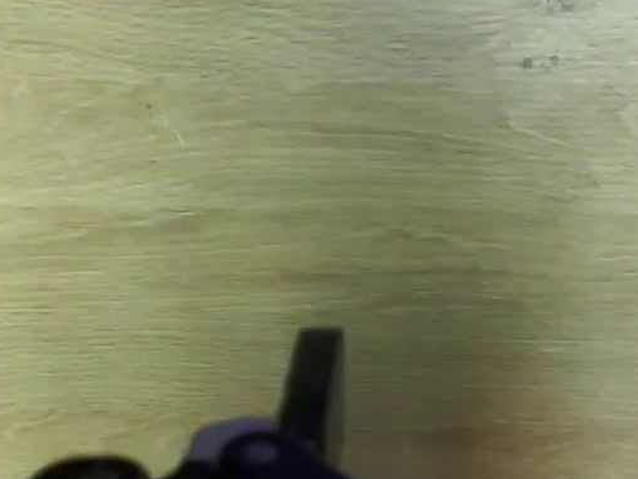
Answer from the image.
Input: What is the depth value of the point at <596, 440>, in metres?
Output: 0.442
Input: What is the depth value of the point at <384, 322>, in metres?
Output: 0.443
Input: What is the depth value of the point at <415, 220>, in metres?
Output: 0.428
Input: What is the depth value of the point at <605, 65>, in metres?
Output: 0.397
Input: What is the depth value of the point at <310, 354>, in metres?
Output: 0.148
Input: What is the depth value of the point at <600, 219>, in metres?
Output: 0.415
